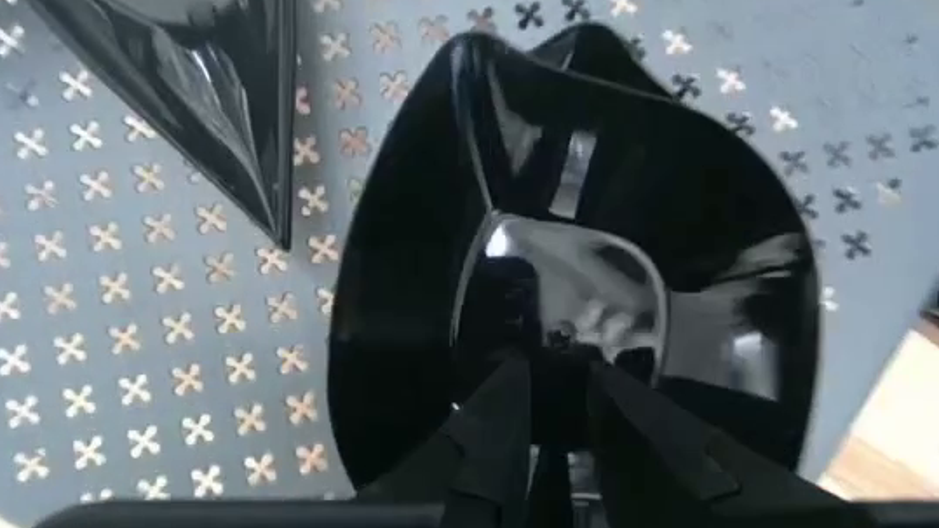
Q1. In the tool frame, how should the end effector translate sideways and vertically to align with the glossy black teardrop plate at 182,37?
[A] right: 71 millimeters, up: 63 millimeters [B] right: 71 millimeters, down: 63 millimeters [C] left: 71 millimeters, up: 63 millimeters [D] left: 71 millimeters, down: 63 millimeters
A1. C

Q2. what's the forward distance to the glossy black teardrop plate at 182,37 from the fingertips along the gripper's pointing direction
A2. 19 millimeters

